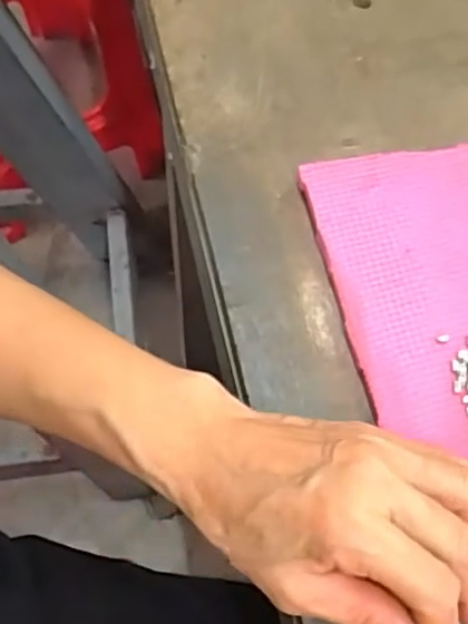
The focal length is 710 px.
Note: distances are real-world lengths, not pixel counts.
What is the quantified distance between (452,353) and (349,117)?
16.8cm

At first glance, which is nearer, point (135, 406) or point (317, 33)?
point (135, 406)

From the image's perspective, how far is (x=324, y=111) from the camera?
1.433 ft

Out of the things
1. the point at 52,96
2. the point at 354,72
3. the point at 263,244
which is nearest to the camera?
the point at 263,244

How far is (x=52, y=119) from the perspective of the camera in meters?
0.839

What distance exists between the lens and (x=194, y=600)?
1.705ft

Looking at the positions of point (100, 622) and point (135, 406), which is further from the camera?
point (100, 622)

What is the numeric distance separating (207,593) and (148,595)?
0.160ft

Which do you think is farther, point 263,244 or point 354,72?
point 354,72

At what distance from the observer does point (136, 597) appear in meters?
0.506

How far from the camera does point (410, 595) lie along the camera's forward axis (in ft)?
0.800

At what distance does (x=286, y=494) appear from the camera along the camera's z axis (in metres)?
0.255

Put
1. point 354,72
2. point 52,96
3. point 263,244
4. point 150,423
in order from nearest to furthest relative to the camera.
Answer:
point 150,423
point 263,244
point 354,72
point 52,96

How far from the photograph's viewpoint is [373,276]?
1.231 feet

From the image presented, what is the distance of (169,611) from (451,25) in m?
0.454

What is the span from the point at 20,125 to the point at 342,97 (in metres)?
0.519

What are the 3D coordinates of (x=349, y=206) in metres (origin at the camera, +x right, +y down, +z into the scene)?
(0.064, -0.057, 0.390)

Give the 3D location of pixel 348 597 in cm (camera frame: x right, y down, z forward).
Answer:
(4.4, 11.0, 26.2)

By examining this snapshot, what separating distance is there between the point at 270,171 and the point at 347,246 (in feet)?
0.233

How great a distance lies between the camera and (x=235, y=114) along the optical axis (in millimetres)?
434

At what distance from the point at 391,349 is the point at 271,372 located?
0.205ft

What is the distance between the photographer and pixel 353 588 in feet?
0.863

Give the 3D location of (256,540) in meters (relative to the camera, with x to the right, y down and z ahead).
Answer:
(0.009, 0.086, 0.261)
